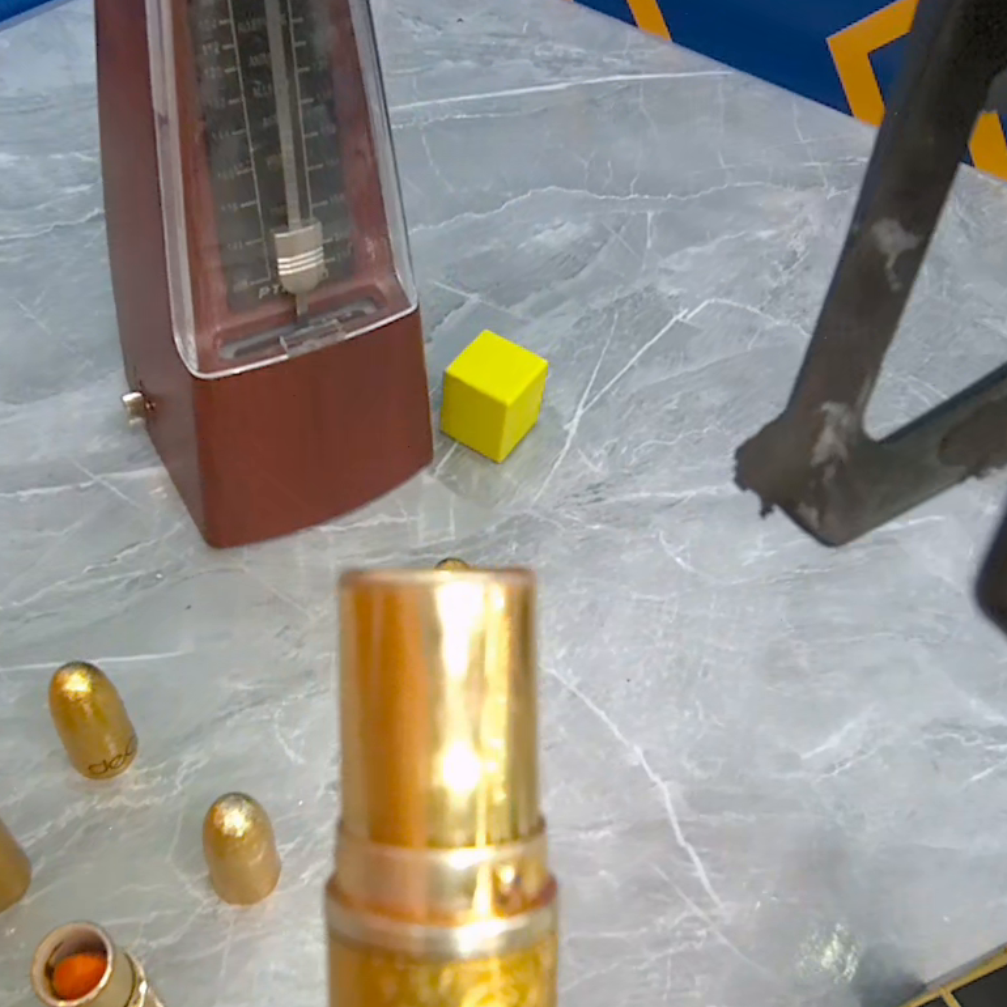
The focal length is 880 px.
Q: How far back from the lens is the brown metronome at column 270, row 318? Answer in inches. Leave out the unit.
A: 10.6
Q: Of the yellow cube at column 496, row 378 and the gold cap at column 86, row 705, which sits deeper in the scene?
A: yellow cube
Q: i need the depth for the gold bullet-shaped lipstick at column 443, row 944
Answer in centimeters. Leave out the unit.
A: 6.6
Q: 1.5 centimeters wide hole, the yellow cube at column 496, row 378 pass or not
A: Nope.
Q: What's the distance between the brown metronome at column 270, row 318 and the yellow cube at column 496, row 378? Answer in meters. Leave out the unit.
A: 0.093
